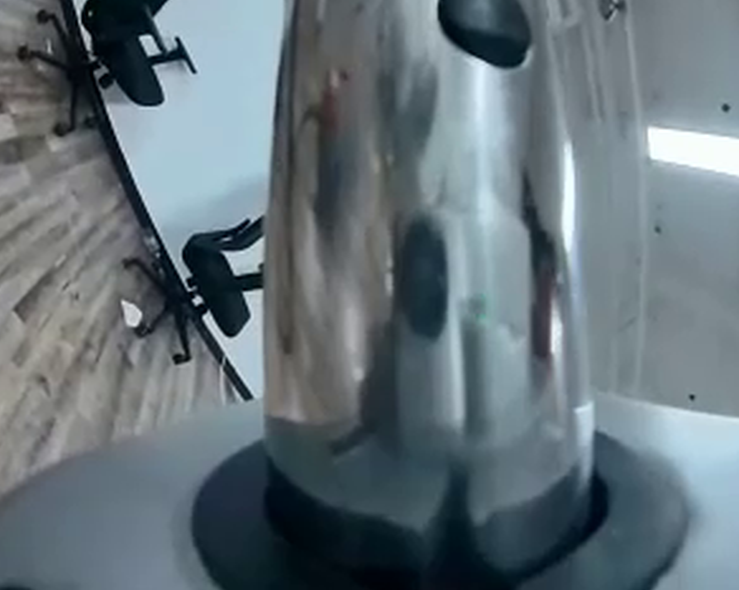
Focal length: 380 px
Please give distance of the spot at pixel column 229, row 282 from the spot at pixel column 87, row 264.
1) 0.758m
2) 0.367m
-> 1)
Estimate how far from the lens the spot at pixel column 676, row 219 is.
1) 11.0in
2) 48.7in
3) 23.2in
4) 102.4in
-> 4)
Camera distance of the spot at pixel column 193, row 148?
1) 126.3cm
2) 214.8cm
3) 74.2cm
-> 2)
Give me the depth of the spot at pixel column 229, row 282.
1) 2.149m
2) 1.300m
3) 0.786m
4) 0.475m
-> 1)
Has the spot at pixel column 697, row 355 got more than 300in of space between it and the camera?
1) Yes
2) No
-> 2)
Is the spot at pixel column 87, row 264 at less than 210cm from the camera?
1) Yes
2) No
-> 1)
